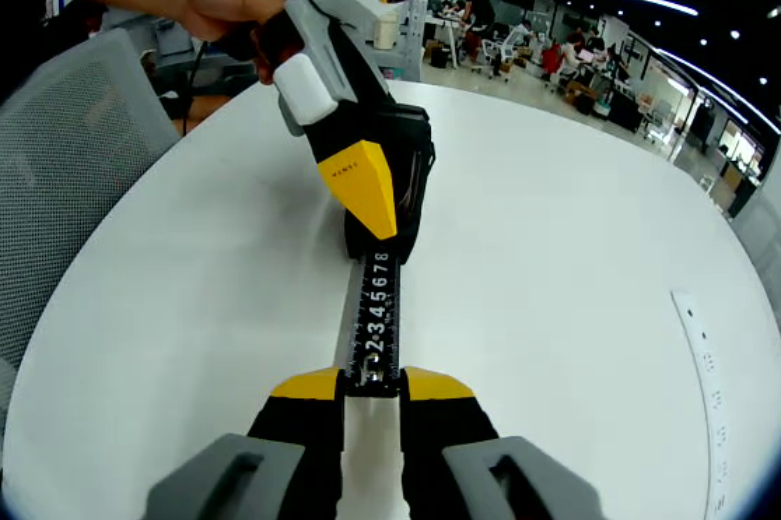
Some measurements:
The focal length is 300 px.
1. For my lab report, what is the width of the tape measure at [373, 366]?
Roughly 2.1 cm.
